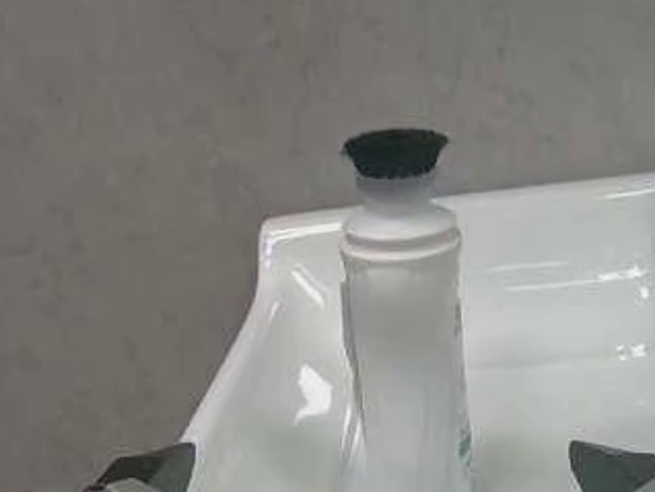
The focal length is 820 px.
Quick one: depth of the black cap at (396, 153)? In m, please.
0.241 meters
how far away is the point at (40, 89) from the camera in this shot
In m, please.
0.464 meters
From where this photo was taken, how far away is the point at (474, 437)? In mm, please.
343 millimeters
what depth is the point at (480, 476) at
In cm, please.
32.1 centimeters
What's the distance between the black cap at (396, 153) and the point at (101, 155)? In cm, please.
27.7 centimeters
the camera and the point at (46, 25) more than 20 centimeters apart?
Yes
